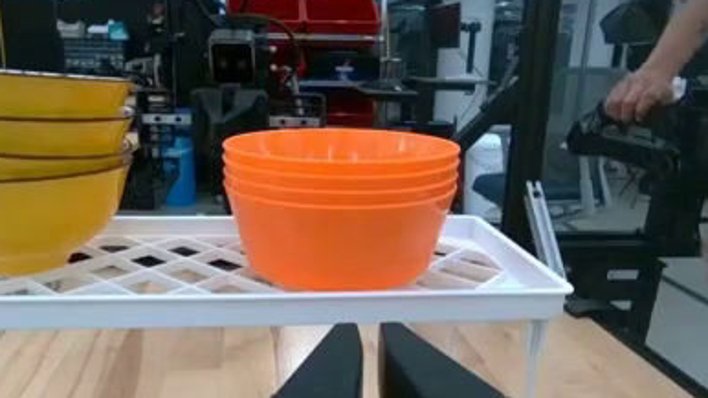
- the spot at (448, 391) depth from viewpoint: 7.6 cm.
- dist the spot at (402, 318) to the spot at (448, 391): 18.9 cm.
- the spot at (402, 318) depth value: 26.3 cm.
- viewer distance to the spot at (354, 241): 26.0 cm.
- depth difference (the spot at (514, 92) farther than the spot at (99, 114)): 52.6 cm.
